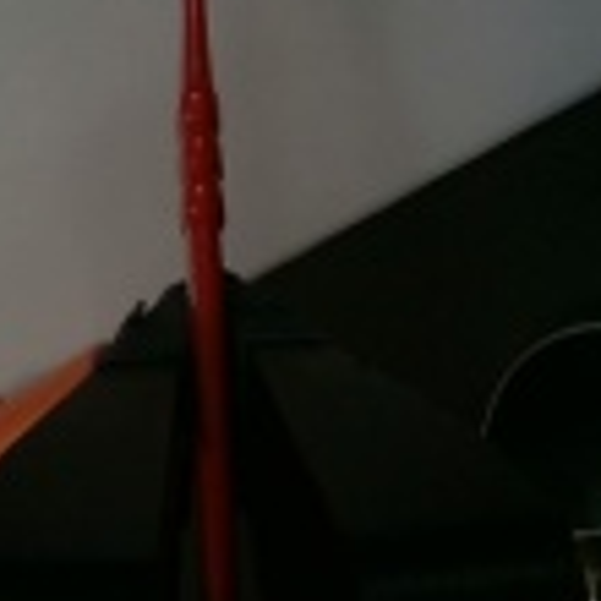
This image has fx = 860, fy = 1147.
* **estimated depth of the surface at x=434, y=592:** 3.0 inches
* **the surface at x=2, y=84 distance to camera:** 10.3 inches
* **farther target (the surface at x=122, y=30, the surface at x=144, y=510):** the surface at x=122, y=30
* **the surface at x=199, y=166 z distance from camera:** 4.5 inches
